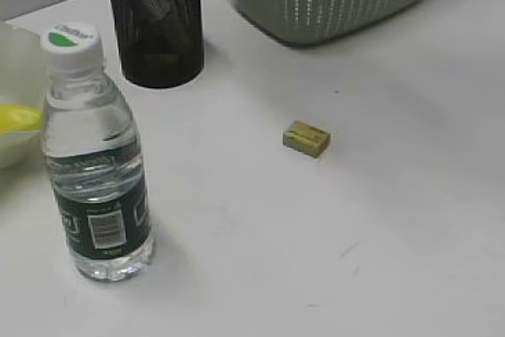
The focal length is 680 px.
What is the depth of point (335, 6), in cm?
59.5
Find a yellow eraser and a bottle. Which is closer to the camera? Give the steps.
Yellow eraser: at (302, 137), depth ≈ 52.6 cm
Bottle: at (88, 134), depth ≈ 36.5 cm
Depths: 36.5 < 52.6
Closer to the camera: bottle
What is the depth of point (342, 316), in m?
0.42
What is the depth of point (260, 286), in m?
0.44
